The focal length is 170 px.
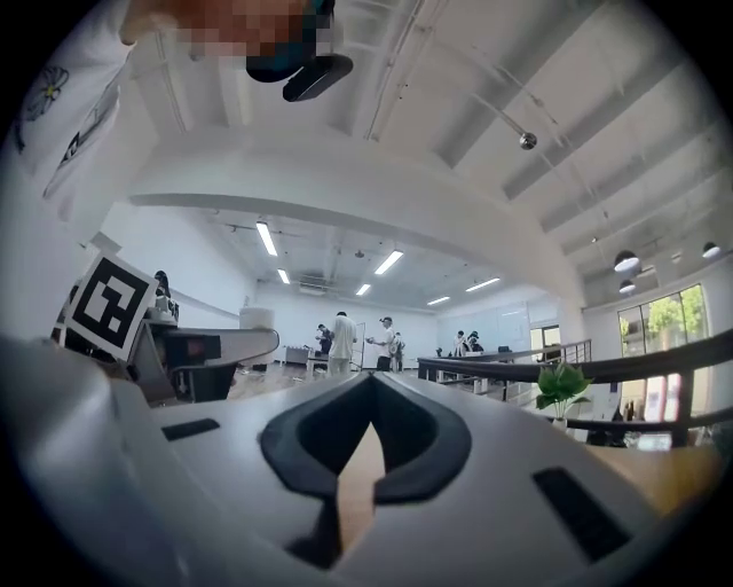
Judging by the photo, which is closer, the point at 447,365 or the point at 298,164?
the point at 447,365

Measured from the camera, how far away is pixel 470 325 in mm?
4777

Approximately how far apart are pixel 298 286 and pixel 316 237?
1985mm

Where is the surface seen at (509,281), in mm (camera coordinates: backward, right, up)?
(-4135, 3912, 214)

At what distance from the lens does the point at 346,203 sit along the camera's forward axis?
4.758ft

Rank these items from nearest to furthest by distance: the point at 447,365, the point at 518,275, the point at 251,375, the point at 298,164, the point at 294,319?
1. the point at 447,365
2. the point at 298,164
3. the point at 518,275
4. the point at 251,375
5. the point at 294,319

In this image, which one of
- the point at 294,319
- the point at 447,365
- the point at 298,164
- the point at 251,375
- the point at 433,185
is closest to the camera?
the point at 447,365

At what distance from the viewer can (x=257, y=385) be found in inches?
102.59

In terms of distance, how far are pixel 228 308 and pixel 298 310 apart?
77.38 inches

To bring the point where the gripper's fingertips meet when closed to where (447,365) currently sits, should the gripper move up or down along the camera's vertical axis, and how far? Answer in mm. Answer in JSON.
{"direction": "down", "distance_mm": 451}

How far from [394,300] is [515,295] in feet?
11.661

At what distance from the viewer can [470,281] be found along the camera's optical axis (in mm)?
4785

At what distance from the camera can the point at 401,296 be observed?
5475mm

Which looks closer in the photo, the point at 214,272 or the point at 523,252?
the point at 523,252

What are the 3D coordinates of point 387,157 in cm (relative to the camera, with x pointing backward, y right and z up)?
(-179.2, 20.8, 158.2)

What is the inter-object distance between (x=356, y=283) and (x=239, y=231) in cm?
342.9

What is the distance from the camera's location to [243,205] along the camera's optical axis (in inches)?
50.83

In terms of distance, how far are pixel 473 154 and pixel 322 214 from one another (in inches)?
92.02

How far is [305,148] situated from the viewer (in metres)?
1.499

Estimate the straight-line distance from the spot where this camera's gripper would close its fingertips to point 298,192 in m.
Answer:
1.658

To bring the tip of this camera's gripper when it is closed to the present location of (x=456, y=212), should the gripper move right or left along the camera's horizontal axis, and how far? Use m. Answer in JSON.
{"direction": "right", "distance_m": 1.047}

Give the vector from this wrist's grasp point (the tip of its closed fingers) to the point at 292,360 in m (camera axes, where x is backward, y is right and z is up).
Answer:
(-4.538, -2.280, -2.052)

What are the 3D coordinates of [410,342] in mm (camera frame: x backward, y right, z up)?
(-5250, 1265, -1672)

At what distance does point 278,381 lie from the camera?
3.138 meters

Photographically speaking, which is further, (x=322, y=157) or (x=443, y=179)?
(x=443, y=179)

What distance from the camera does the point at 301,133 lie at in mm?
1542

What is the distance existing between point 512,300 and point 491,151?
12.652 ft
